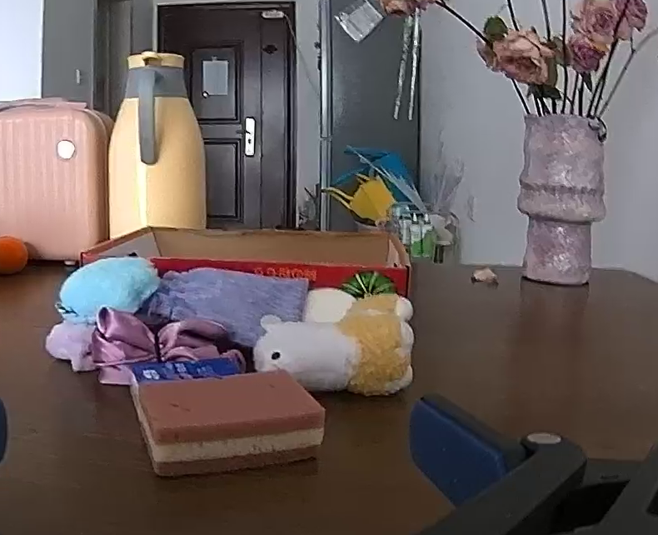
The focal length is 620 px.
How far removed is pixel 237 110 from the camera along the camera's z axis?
5056 millimetres

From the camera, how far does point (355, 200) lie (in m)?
3.14

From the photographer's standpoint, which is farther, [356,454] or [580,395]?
[580,395]

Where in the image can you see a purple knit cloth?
[232, 301]

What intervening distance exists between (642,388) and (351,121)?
3080 mm

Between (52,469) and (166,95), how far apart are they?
60.5 centimetres

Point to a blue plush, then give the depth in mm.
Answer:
(106,287), 478 mm

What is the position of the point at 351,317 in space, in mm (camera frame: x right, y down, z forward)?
(18, 37, 465)

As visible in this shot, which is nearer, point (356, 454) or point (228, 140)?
point (356, 454)

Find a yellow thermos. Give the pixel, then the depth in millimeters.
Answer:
[154,150], 783 millimeters

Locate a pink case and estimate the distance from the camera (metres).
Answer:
(17, 177), 0.831 metres

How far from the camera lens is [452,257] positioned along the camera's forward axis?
2.50m

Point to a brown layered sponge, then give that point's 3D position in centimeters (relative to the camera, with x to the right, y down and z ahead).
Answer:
[229, 420], at (-5.3, 8.4, 33.2)

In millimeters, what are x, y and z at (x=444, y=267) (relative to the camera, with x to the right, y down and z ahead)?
(180, 1, 954)

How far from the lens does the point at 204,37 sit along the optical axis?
16.167 feet

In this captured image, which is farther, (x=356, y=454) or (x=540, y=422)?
(x=540, y=422)

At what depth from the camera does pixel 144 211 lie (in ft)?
2.66

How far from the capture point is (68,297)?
483 millimetres

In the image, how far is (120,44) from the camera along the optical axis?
4.20m

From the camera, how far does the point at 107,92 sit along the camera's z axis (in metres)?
4.11

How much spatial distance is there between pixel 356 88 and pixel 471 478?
134.76 inches

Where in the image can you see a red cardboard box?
(376, 252)

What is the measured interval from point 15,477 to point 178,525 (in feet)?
0.34
